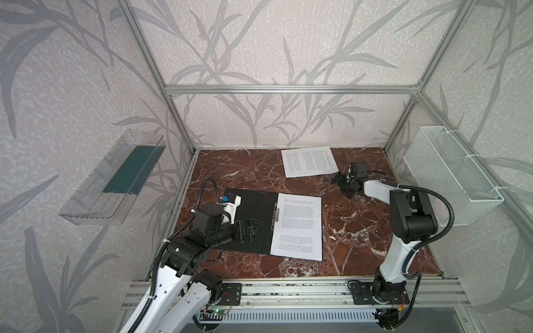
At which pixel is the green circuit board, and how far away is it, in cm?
(217, 313), 71.5 cm
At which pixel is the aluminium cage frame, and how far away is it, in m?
(228, 285), 0.770 m
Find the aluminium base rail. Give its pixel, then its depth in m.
(329, 293), 0.768 m
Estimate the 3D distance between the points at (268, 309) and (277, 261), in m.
0.165
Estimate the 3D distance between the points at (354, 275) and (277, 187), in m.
0.516
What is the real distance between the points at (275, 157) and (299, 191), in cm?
26.9
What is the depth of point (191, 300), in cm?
58.7
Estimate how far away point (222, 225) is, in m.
0.598
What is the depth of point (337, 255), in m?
0.850
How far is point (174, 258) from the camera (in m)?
0.469
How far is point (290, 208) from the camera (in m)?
0.981
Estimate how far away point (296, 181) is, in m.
1.094
